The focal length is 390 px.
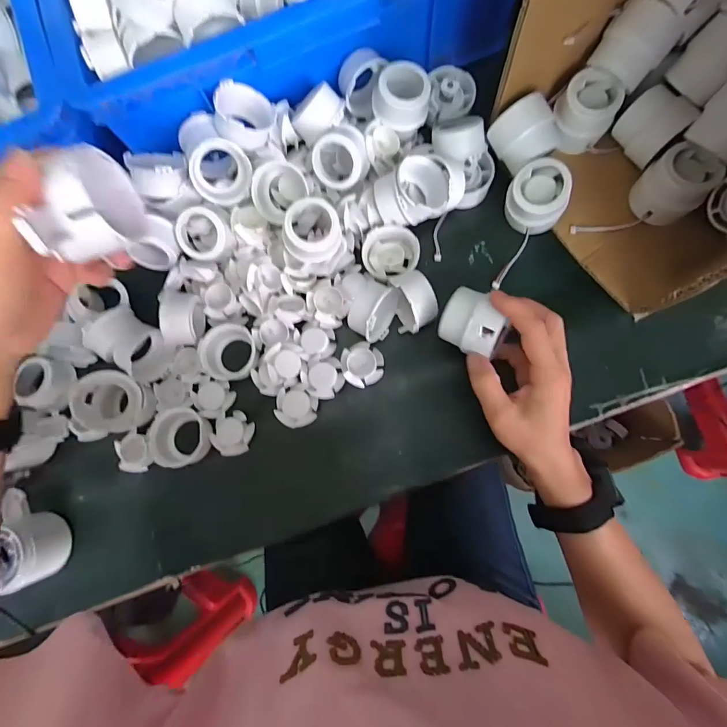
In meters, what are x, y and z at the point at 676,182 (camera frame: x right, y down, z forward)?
(0.261, -0.151, 0.326)

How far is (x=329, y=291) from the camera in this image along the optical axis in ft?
1.240

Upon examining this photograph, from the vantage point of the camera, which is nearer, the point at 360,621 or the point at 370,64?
the point at 360,621

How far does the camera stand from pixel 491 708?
0.205m

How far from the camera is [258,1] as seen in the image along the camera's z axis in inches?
12.83

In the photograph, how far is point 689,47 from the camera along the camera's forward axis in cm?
33.1

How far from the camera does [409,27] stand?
361 mm

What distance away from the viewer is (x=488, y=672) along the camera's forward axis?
0.731 feet

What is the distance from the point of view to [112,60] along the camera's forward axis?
321 millimetres

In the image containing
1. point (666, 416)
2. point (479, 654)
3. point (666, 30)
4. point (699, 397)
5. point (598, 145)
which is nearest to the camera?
point (479, 654)

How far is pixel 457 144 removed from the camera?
14.77 inches

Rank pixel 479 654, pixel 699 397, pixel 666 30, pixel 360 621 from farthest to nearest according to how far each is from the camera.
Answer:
pixel 699 397, pixel 666 30, pixel 360 621, pixel 479 654

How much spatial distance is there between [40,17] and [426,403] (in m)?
0.472

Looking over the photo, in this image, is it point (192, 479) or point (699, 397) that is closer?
point (192, 479)

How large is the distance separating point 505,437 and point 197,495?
30.7cm

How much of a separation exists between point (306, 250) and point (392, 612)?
0.968 ft

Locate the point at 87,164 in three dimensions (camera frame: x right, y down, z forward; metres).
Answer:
(-0.159, -0.115, 0.225)

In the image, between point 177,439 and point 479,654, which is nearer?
point 479,654

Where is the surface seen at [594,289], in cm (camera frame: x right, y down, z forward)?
(22.2, -7.1, 37.6)

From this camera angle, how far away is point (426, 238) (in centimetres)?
40.3

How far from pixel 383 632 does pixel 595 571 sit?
0.191 meters

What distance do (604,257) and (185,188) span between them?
1.352 feet

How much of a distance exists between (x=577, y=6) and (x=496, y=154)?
0.369ft
